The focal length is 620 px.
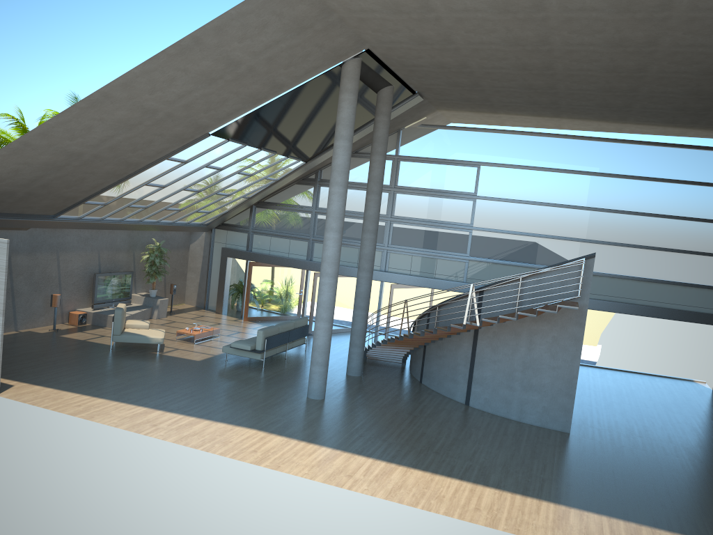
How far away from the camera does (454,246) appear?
1806cm

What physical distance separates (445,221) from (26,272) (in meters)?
11.4

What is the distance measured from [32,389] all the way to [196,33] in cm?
714

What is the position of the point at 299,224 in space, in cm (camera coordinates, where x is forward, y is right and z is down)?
(1982, -182, -137)

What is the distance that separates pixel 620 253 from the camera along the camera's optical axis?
17170 millimetres

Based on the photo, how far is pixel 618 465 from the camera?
10842 mm

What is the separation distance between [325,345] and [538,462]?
4.63 meters

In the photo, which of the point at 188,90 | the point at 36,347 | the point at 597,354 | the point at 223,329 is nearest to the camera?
the point at 188,90

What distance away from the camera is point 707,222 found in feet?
54.7

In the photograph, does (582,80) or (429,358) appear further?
(429,358)

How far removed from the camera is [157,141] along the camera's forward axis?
1276cm

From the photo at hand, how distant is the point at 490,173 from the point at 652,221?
15.1 feet

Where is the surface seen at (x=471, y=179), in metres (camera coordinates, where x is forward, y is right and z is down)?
(17.83, 3.33, -2.54)

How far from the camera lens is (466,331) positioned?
524 inches

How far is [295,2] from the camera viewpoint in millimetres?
9488

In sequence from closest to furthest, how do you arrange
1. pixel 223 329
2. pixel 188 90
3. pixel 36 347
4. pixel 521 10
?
pixel 521 10
pixel 188 90
pixel 36 347
pixel 223 329

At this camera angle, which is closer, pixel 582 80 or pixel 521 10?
pixel 521 10

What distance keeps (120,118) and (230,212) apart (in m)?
9.09

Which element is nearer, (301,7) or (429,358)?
(301,7)

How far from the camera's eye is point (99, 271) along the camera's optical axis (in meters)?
18.1

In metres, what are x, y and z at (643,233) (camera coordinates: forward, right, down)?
(17.01, 7.91, -0.95)

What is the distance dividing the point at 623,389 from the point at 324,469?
10603mm

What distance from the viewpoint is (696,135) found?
17.3 metres
